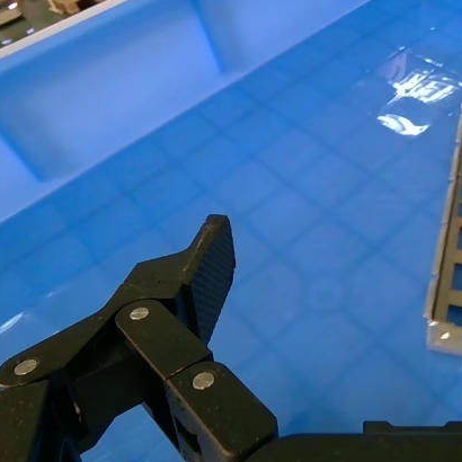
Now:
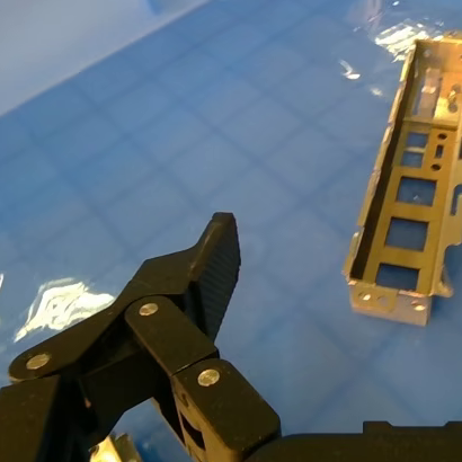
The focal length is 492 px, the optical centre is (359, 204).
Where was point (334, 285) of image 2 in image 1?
[410, 326]
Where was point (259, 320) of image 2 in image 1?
[343, 358]
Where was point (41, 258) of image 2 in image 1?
hidden
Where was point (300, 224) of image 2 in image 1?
[372, 270]
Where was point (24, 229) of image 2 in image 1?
[120, 274]
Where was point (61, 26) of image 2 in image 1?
[144, 88]
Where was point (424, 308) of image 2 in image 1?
out of view
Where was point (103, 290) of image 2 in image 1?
hidden
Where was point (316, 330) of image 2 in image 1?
[395, 367]
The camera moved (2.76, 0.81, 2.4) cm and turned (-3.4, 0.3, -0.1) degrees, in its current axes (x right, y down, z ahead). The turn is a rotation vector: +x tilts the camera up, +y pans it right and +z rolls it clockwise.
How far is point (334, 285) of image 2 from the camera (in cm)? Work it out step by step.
Same point in image 1: (410, 326)
Lens distortion: small
With the camera's turn undone = (410, 326) rotated by (3.4, -0.3, 0.1) degrees = (407, 295)
Disparity in x = 407 - 334 = 73 px
Pixels from centre = 407 - 359 = 48 px
Depth = (focal length * move right - pixels from centre * move ahead) / disparity = (492 * 2.76 - 48 * 2.4) / 73 = (1357.92 - 115.2) / 73 = 1242.72 / 73 = 17.0 cm
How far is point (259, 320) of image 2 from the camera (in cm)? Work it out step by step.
Same point in image 1: (343, 358)
Lens distortion: small
With the camera's turn undone = (343, 358) rotated by (3.4, -0.3, 0.1) degrees = (340, 326)
Disparity in x = 340 - 259 = 81 px
Pixels from centre = 340 - 359 = -19 px
Depth = (focal length * move right - pixels from centre * move ahead) / disparity = (492 * 2.76 - (-19) * 2.4) / 81 = (1357.92 - (-45.6)) / 81 = 1403.52 / 81 = 17.3 cm
